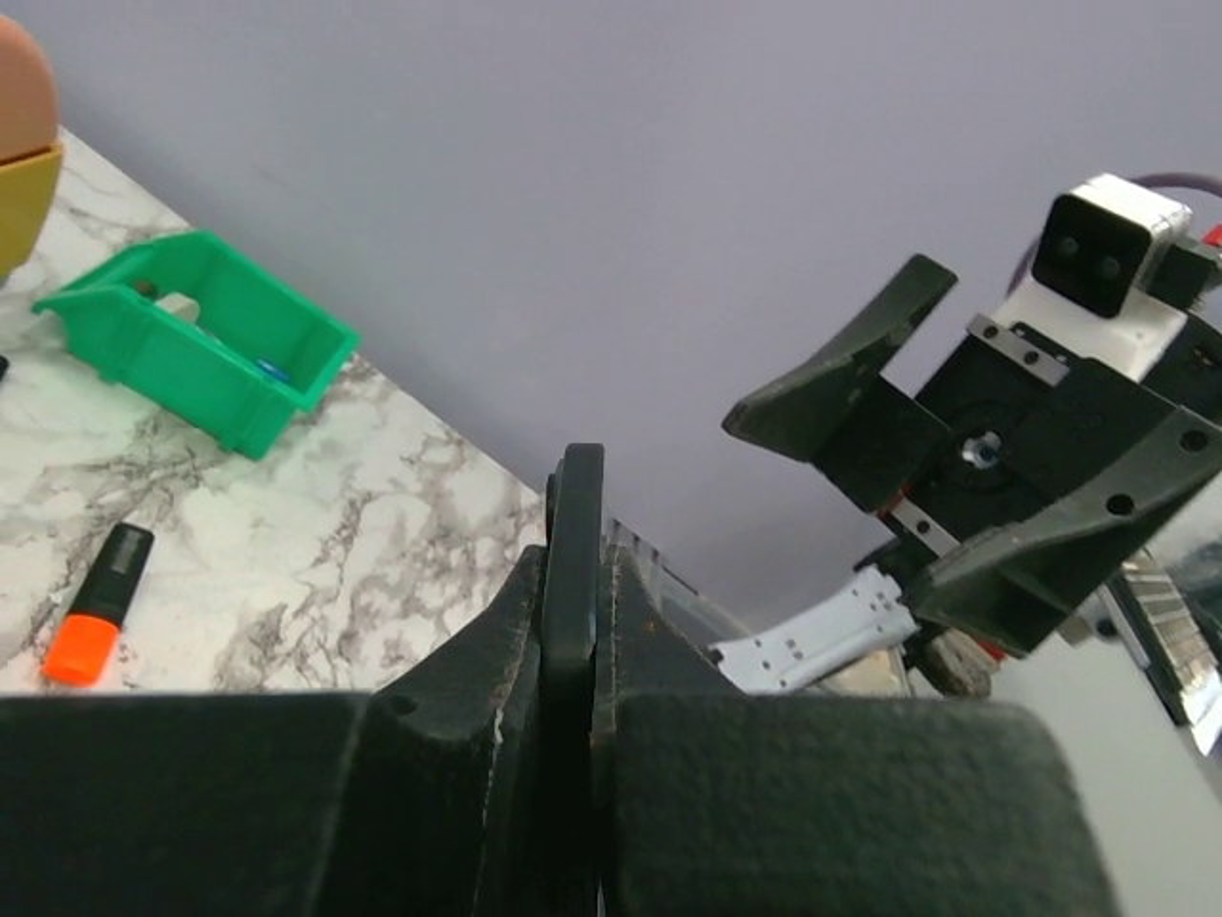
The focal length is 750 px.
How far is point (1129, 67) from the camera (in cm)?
56.0
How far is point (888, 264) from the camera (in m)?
0.661
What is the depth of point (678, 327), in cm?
72.0
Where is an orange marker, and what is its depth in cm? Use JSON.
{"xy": [83, 644], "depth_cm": 39.7}
